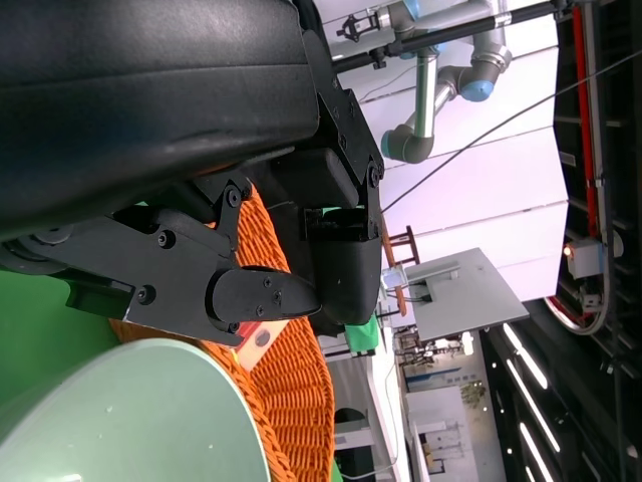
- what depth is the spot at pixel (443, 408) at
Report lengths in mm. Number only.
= 5484
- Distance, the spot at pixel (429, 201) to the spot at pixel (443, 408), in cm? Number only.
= 424.6
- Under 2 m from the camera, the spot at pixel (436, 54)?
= yes
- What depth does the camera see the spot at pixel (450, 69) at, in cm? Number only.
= 175.3
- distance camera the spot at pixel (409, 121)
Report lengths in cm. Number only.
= 167.1
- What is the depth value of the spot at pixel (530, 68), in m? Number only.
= 1.945
